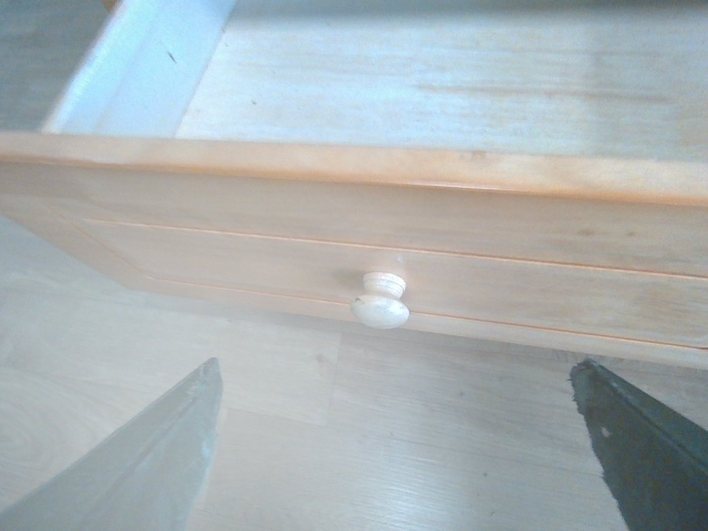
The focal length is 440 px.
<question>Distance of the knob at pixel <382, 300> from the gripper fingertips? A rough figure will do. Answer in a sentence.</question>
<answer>From the end effector fingertips to the knob at pixel <382, 300> it is 76 mm.</answer>
